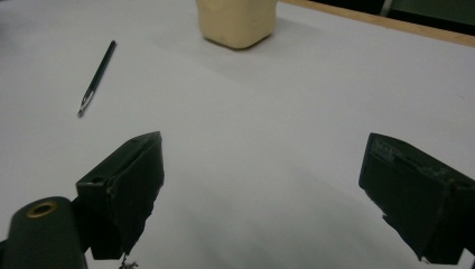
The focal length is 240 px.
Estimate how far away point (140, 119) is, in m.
0.222
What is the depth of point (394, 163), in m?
0.074
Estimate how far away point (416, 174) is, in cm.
6.7
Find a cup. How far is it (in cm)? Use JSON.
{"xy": [238, 19], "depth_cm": 27.0}
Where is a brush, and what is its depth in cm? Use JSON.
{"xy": [98, 76], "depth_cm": 26.7}
